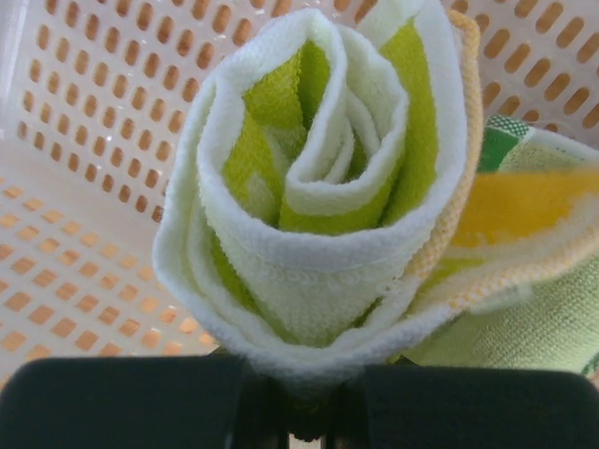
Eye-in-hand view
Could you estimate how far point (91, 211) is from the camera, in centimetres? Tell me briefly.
From where the picture was taken, point (91, 211) is about 21 centimetres away.

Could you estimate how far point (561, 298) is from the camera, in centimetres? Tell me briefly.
From where the picture was taken, point (561, 298) is about 11 centimetres away.

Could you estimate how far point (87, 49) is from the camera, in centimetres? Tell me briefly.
From where the picture was taken, point (87, 49) is about 17 centimetres away.

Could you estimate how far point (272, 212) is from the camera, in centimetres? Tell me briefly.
From where the picture was taken, point (272, 212) is about 9 centimetres away.

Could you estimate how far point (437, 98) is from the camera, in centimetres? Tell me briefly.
From where the picture was taken, point (437, 98) is about 8 centimetres away.

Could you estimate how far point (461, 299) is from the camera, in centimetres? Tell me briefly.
From where the picture was taken, point (461, 299) is about 8 centimetres away.

